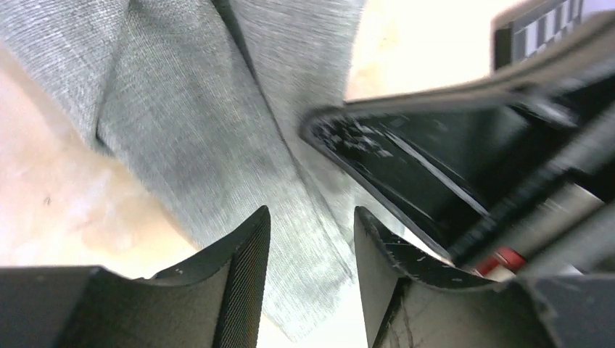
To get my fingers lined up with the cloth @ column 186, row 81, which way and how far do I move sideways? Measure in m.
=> 0.060 meters left.
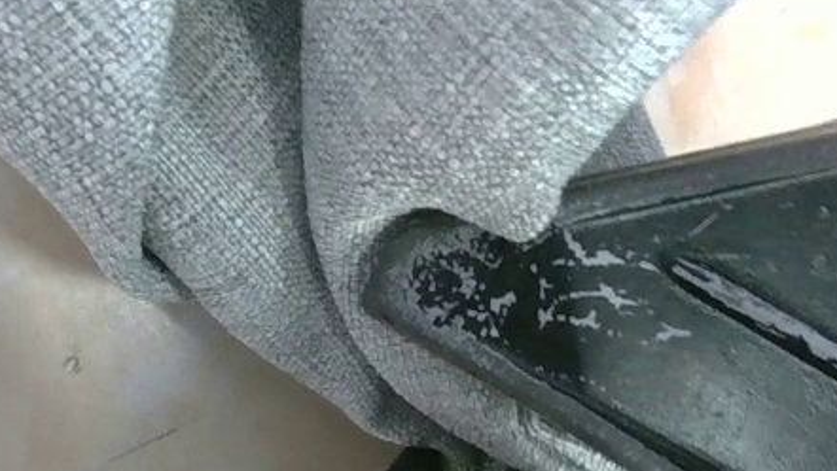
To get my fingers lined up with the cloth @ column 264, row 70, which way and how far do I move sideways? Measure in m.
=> 0.025 meters left.
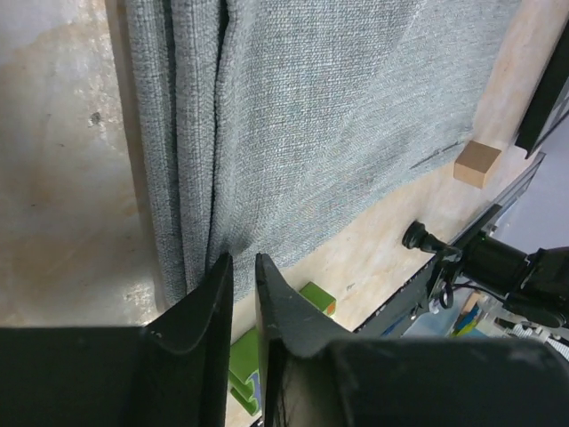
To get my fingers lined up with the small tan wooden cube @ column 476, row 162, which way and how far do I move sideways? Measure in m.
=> 0.189 meters right.
